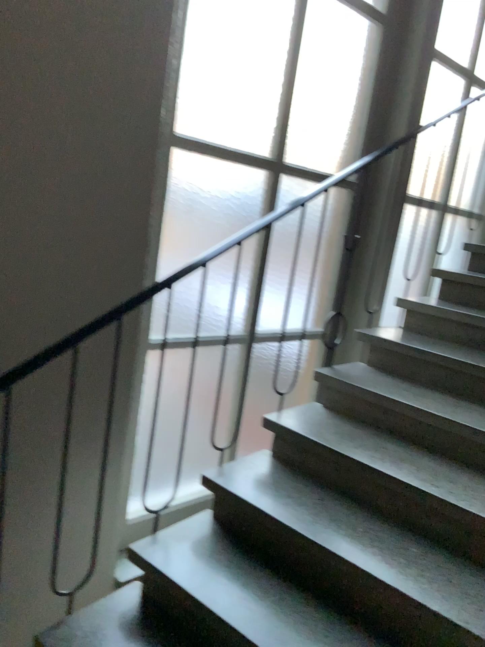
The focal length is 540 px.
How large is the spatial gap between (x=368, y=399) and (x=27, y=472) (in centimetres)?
130

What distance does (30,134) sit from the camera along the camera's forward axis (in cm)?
155

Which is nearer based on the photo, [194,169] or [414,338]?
[194,169]

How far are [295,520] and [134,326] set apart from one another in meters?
0.83

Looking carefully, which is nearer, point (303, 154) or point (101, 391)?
point (101, 391)

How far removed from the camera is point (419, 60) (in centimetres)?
287

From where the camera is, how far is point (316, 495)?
1.91 meters

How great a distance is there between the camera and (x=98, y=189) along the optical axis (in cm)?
173

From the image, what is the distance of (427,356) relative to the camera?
94.0 inches

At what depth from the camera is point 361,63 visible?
2.93 meters

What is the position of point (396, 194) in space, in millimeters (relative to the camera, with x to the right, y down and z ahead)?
(834, -655, 2914)

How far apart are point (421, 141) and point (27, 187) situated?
103 inches

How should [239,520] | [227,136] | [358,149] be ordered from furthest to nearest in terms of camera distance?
[358,149] > [227,136] > [239,520]

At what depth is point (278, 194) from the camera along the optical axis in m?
2.61

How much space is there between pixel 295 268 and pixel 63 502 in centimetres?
181

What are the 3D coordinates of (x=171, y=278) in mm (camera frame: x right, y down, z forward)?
(-227, -125, 1760)

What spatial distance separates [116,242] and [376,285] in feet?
5.32

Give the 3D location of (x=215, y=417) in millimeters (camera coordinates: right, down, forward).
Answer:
(-135, 507, 2730)

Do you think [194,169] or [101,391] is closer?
[101,391]

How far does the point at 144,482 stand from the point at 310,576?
88cm

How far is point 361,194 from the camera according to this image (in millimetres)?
2916

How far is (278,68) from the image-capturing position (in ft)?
8.25

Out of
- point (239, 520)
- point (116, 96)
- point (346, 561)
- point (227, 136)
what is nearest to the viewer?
point (346, 561)
